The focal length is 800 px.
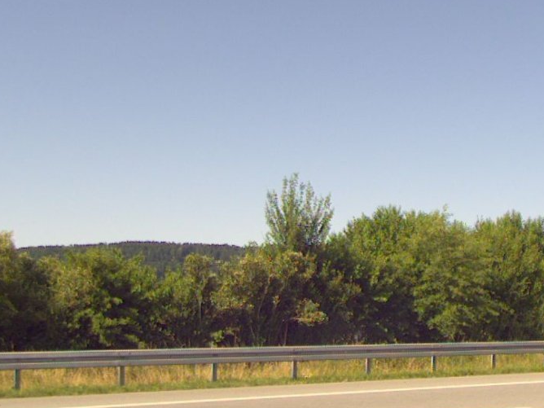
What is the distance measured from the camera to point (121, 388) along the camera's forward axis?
578 inches

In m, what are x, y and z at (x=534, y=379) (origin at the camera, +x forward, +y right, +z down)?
(16.00, 5.36, 3.43)

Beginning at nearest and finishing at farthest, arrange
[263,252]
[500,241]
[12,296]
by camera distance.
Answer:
1. [12,296]
2. [263,252]
3. [500,241]

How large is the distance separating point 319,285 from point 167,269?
5538 mm

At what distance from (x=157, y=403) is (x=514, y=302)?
85.0 feet

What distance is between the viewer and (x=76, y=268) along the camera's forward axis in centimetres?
2530

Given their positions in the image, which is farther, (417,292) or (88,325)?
(417,292)

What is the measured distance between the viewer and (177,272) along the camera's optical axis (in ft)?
92.1

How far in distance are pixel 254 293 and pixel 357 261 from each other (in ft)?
15.7

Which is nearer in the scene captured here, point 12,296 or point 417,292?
point 12,296

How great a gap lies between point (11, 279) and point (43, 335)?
6.31ft

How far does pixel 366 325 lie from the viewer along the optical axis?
99.5 feet

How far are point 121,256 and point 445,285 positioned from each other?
13280 mm

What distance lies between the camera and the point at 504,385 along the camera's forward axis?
1462 centimetres

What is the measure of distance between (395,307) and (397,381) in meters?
15.7

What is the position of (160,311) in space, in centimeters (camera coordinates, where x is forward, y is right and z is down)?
(2577, -357, 335)

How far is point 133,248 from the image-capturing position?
26.7 m

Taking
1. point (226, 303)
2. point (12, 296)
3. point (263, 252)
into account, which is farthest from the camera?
point (263, 252)

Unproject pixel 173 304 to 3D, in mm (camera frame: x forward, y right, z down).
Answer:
(26104, -3237, 3155)

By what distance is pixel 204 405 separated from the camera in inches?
459

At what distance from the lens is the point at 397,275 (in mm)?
31856

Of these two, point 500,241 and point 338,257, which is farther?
point 500,241

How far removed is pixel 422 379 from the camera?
629 inches
